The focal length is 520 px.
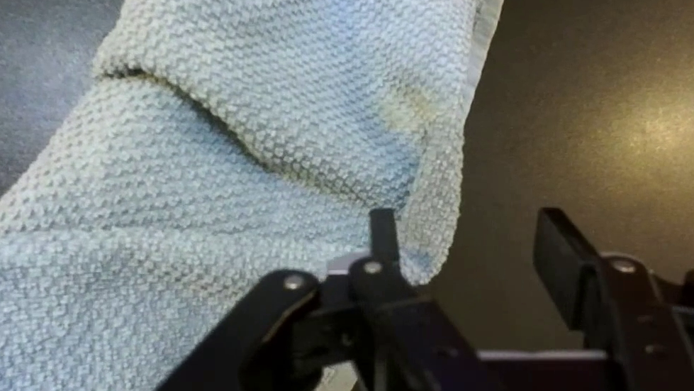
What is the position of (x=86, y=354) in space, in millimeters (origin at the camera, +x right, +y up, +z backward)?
(-84, -52, -174)

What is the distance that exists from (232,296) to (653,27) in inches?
11.38

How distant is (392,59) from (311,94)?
3.6 centimetres

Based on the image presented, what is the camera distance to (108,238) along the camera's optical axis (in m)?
0.173

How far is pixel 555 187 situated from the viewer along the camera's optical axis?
274mm

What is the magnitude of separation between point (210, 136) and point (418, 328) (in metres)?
0.123

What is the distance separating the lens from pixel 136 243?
176 mm

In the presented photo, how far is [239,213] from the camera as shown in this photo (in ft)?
0.631

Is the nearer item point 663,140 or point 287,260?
point 287,260

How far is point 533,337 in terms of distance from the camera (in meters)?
0.259

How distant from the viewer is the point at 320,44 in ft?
0.668

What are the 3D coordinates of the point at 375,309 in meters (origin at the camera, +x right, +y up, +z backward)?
(0.006, -0.023, -0.104)

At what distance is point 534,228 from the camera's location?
0.267 m

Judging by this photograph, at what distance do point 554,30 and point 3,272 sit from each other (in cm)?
27.8

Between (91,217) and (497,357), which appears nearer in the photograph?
(497,357)

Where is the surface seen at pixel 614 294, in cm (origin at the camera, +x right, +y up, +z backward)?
(5.8, -2.1, -11.0)

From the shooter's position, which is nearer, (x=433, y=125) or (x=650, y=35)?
(x=433, y=125)

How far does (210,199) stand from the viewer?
189 millimetres

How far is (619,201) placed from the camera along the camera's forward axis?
0.283 m

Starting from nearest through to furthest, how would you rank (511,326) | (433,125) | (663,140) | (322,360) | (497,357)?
(497,357)
(322,360)
(433,125)
(511,326)
(663,140)

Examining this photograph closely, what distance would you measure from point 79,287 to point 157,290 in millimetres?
23

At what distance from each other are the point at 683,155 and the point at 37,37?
339 mm

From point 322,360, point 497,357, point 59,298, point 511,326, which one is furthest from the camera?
point 511,326
